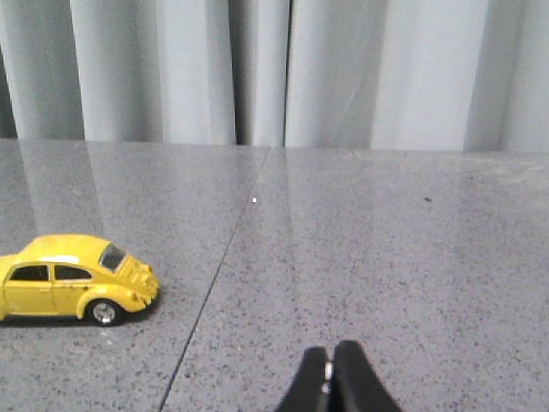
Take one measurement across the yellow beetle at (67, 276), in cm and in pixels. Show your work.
True size ≈ 4.7 cm
Edge pixels: (67, 234), (67, 315)
Apparent size = 315 - 234 = 81 px
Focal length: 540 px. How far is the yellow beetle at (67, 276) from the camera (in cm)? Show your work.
Distance from the camera = focal length · true size / apparent size = 540 · 4.7 / 81 = 31.3 cm
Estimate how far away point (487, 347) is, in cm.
29.5
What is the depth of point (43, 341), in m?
0.292
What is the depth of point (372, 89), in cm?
67.9
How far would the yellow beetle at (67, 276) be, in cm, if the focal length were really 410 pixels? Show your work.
Distance from the camera = focal length · true size / apparent size = 410 · 4.7 / 81 = 23.8 cm
